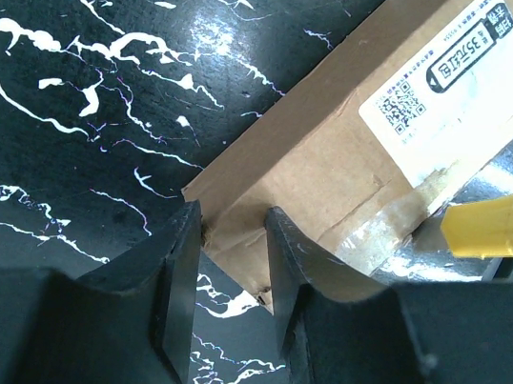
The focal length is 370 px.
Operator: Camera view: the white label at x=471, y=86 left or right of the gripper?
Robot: Right.
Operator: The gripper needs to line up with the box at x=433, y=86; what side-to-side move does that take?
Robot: Right: 80 mm.
